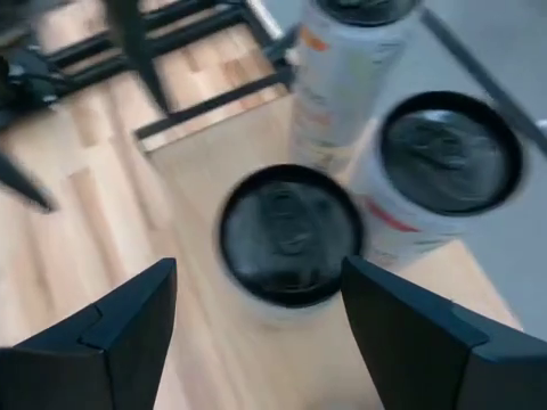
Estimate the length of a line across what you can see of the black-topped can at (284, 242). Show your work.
True span ≈ 5.1 cm
Endpoints: (252, 297), (324, 176)
Span in pixels = √((324 − 252)² + (297 − 176)²) = 141 px
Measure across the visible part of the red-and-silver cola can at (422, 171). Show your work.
True span ≈ 5.1 cm
Endpoints: (385, 120), (464, 229)
Span in pixels = √((464 − 385)² + (229 − 120)²) = 135 px
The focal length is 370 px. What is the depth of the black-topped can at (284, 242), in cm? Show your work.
Depth = focal length × true span / span in pixels = 370 × 5.1 / 141 = 13.4 cm
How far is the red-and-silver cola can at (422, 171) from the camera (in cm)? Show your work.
Depth = focal length × true span / span in pixels = 370 × 5.1 / 135 = 14.0 cm
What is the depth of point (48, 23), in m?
0.606
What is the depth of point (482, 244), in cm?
123.0
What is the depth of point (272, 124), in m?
0.331
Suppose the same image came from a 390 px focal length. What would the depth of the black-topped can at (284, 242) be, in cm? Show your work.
Depth = focal length × true span / span in pixels = 390 × 5.1 / 141 = 14.1 cm
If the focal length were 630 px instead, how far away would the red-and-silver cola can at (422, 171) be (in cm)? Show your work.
Depth = focal length × true span / span in pixels = 630 × 5.1 / 135 = 23.8 cm
